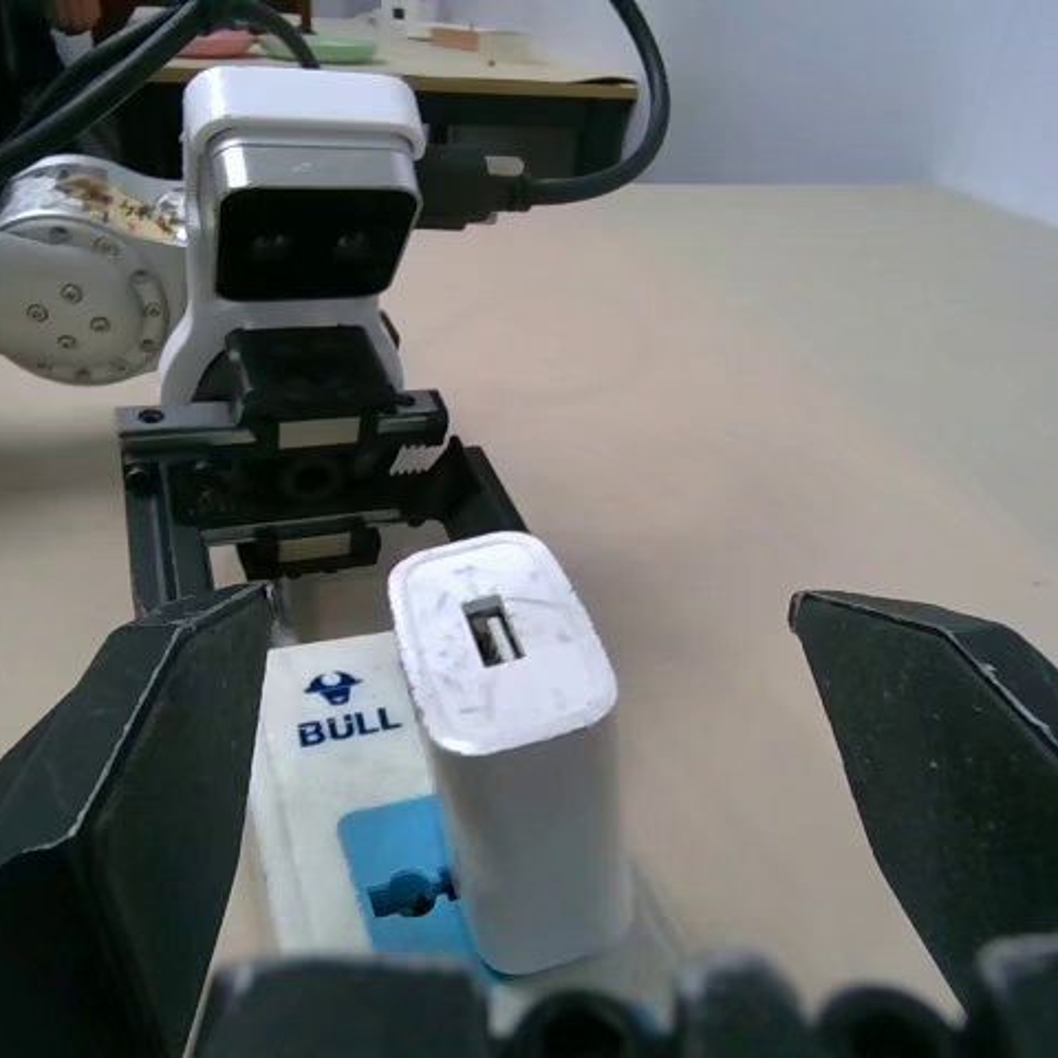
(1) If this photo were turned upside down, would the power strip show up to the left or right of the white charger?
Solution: Right.
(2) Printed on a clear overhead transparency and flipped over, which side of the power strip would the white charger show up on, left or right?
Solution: Left.
